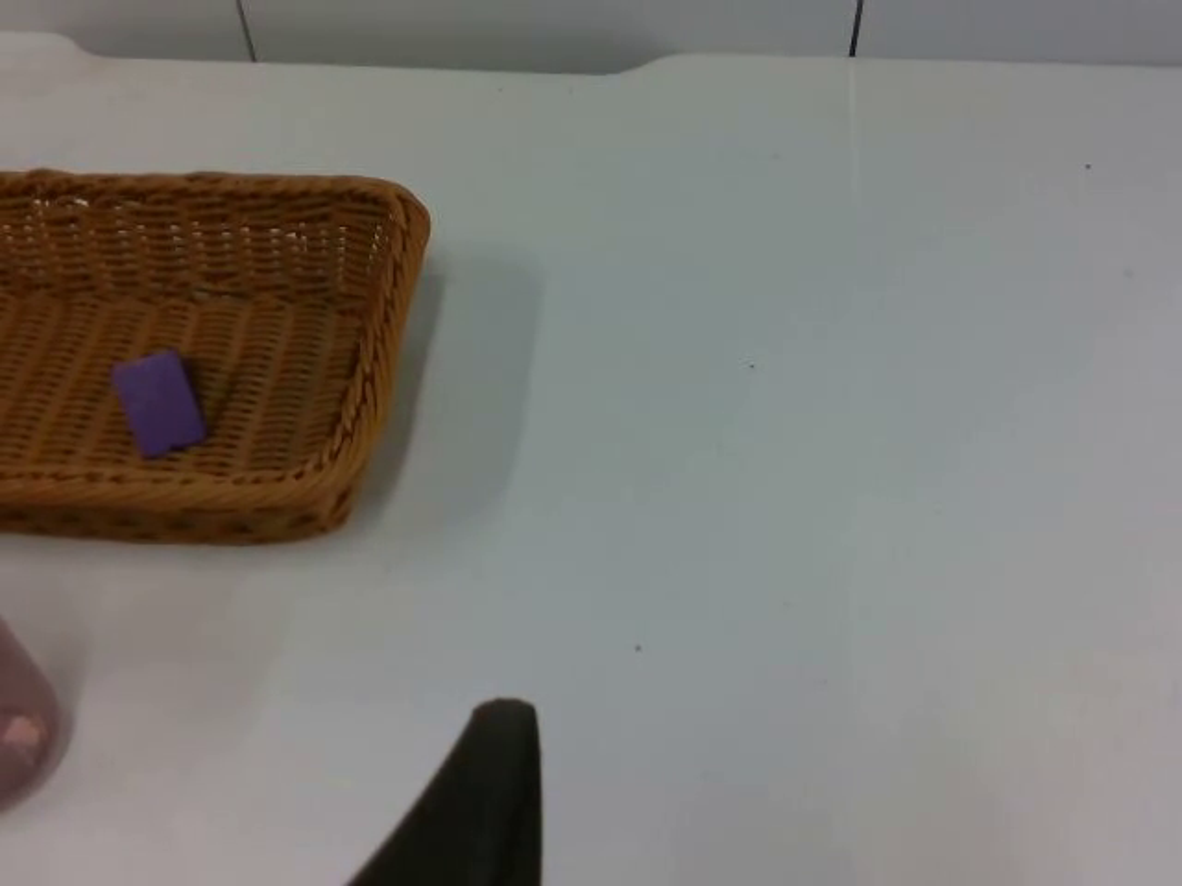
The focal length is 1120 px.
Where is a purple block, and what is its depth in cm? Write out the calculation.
Pixel: (157, 397)
Opposite edges: (142, 359), (175, 447)
Apparent size = √((175 − 142)² + (447 − 359)²) = 94 px
Physical size ≈ 4.1 cm
Depth = focal length × physical size ÷ apparent size = 1120 × 4.1 ÷ 94 = 48.9 cm
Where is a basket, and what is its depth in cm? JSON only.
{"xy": [277, 277], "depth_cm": 56.6}
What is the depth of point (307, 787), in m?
0.409
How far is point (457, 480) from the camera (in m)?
0.505
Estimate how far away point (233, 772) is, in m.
0.413
